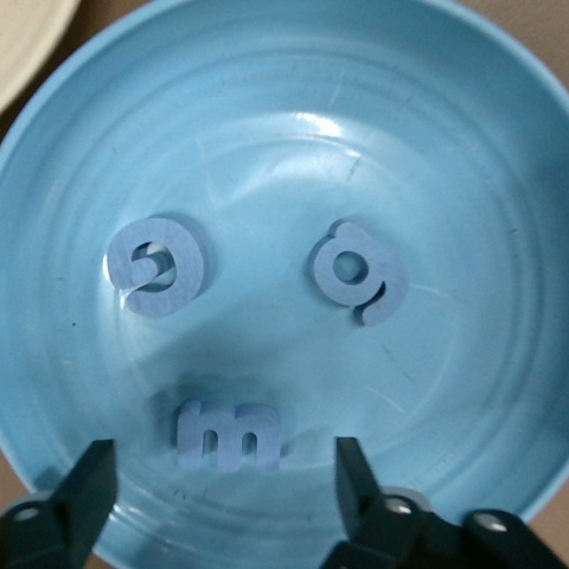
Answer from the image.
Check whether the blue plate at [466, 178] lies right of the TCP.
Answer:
yep
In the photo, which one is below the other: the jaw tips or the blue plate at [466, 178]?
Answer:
the jaw tips
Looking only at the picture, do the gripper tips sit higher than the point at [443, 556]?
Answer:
yep
